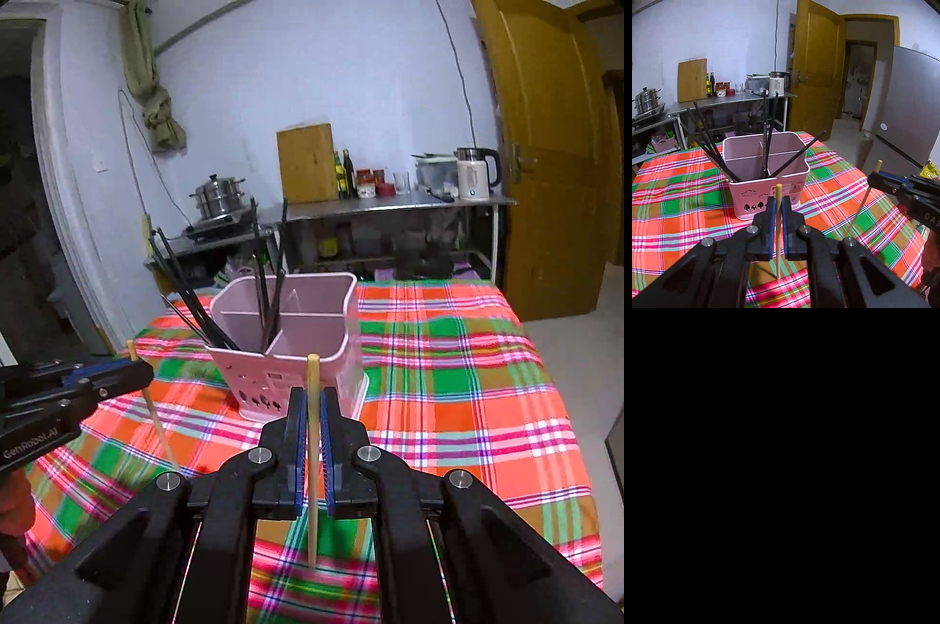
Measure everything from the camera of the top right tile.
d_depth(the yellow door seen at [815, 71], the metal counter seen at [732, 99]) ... 32.9 centimeters
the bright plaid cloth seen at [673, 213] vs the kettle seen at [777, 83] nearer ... the bright plaid cloth
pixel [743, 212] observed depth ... 26.3 centimeters
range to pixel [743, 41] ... 118.6 centimeters
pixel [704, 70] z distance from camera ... 110.2 centimeters
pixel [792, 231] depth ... 7.6 centimeters
